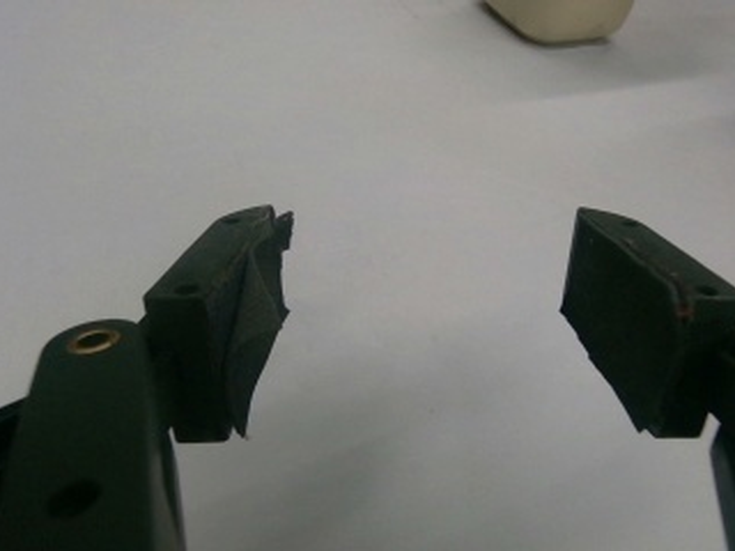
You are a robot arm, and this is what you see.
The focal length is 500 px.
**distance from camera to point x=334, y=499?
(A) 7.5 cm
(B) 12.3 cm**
B

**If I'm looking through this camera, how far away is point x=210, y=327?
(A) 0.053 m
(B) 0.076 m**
B

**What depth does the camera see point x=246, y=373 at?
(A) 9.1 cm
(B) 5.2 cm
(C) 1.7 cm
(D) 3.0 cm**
A

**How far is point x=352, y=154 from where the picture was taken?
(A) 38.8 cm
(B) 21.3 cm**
B

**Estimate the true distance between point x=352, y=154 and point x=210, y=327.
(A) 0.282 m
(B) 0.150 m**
B

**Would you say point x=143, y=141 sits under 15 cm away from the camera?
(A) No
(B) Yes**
A

